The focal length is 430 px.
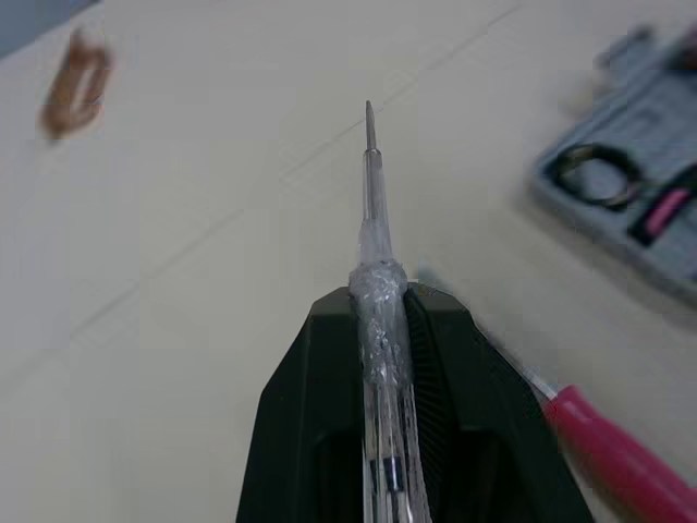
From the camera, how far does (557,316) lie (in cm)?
21.0

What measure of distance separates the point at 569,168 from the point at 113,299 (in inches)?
11.86

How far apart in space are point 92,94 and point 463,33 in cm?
36.7

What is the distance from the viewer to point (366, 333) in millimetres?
85

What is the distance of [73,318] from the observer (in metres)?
0.294

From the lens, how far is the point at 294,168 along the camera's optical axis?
12.23 inches

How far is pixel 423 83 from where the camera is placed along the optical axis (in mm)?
320

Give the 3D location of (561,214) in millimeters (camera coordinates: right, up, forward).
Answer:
(118, 27, 234)

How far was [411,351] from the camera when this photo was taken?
0.082 m

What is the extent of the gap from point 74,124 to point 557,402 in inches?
18.52

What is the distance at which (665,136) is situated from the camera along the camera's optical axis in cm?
23.4

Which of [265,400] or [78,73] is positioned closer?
[265,400]

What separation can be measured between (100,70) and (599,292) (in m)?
0.510

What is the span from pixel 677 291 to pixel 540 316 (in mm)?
62

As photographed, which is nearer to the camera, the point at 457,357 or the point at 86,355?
the point at 457,357

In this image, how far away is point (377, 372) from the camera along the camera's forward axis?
3.14 inches

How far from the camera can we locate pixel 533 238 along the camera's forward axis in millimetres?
233

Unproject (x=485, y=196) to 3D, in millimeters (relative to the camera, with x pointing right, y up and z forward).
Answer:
(81, 39, 253)

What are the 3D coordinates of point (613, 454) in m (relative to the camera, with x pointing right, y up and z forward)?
(0.106, -0.076, 0.169)

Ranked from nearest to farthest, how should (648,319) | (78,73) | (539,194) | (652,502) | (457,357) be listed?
(457,357)
(652,502)
(648,319)
(539,194)
(78,73)

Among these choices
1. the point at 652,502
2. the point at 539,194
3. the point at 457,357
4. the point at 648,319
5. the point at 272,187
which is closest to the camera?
the point at 457,357

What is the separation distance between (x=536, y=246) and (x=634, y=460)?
0.355 ft

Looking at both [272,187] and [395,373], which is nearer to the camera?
[395,373]
